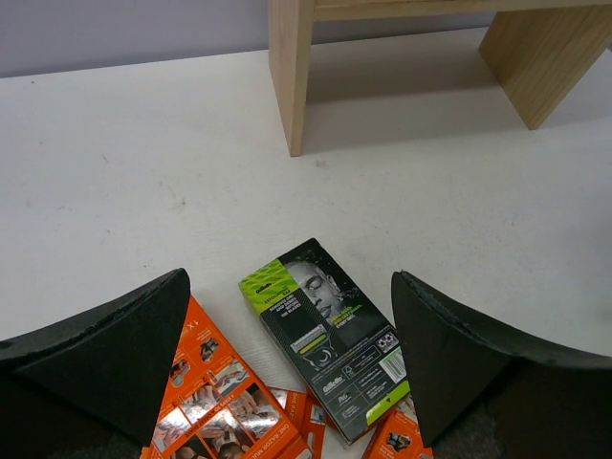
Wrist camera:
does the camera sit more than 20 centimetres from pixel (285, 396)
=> Yes.
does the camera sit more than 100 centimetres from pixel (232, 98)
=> No.
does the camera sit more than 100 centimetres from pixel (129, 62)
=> No.
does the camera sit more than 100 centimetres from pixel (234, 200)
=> No.
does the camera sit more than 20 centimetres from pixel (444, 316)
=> No.
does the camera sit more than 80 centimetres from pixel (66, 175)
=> No.
